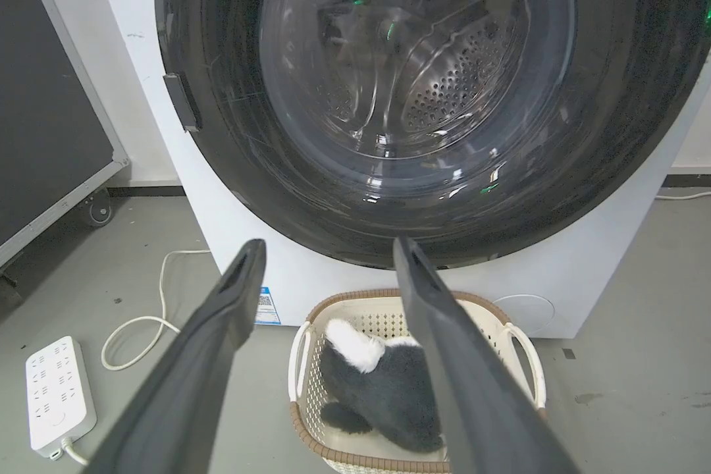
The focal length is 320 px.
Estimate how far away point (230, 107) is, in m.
0.351
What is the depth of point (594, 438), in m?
0.448
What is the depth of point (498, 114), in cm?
36.4
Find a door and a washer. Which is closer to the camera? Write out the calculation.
Door: at (223, 131), depth ≈ 36.2 cm
Washer: at (565, 282), depth ≈ 46.2 cm
Compare the depths: 36.2 < 46.2
Answer: door
